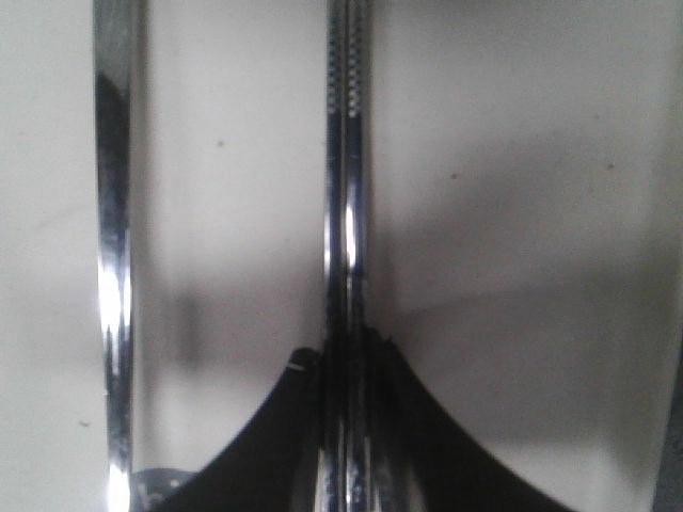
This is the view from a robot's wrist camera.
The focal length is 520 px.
Compute the depth of the spot at pixel (498, 300) in camera coordinates. In cm, please.
=> 12.2cm.
Depth to the spot at pixel (251, 118), please. In cm, please.
=> 11.5cm.
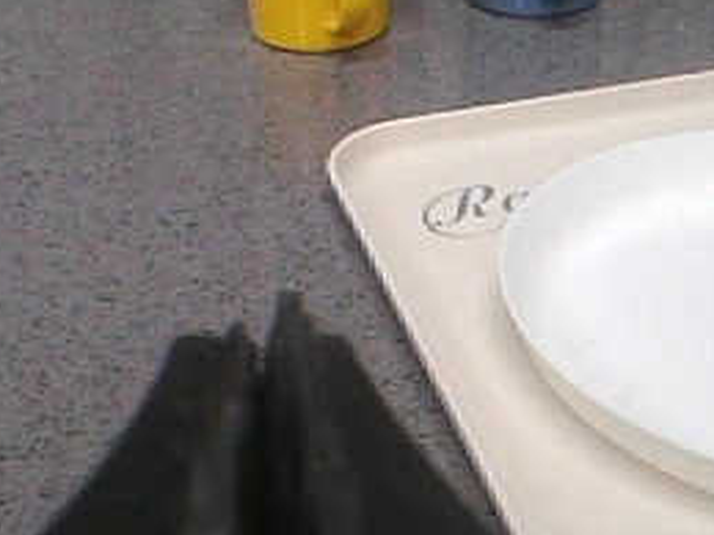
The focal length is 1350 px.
Compute the depth of the spot at pixel (712, 417) in camera coordinates. In cm, please.
=> 39.4cm.
Depth to the spot at pixel (158, 186), please. In cm, please.
=> 52.1cm.
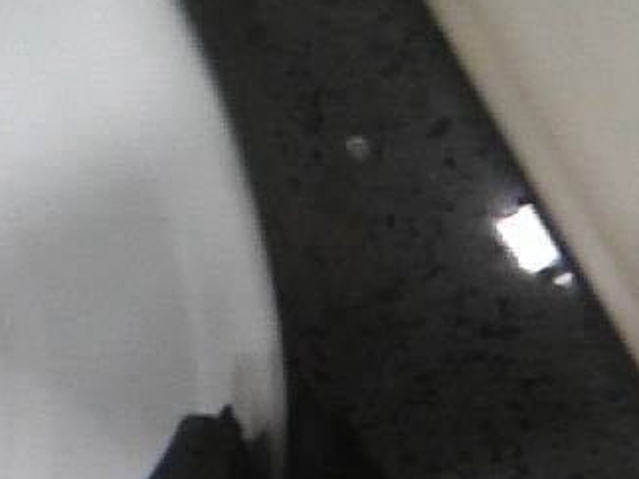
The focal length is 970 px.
Compute the depth of the spot at pixel (550, 163) in camera coordinates. In cm, please.
=> 11.9cm.
Depth to the spot at pixel (622, 18), please. In cm, please.
=> 11.5cm.
